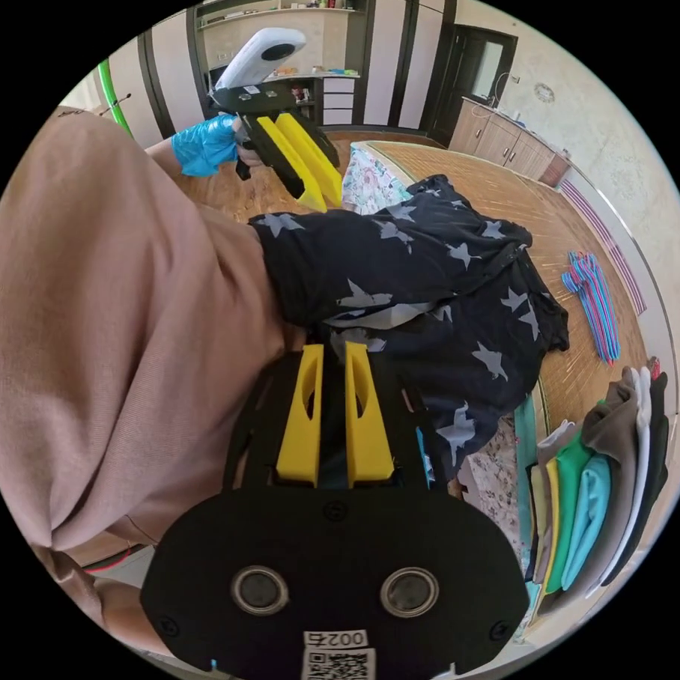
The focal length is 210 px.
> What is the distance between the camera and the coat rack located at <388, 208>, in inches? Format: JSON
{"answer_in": null}
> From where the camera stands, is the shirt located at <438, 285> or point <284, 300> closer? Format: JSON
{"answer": "point <284, 300>"}
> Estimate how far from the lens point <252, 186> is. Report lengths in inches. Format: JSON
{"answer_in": 72.0}
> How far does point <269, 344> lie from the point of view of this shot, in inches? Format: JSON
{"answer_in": 8.7}
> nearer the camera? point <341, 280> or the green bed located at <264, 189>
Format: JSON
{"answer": null}
